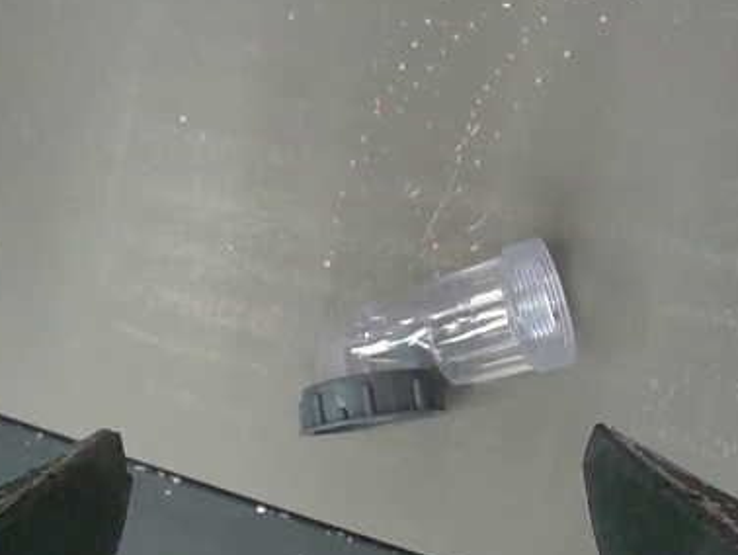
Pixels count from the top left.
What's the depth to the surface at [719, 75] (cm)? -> 33.6 cm, roughly.
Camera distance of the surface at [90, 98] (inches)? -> It's 17.0 in away.
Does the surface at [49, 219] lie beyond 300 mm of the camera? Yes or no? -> Yes
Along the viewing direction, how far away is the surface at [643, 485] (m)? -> 0.116 m from the camera.
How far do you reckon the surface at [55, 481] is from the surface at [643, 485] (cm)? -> It comes to 9.0 cm.
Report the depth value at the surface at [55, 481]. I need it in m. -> It's roughly 0.112 m from the lens.
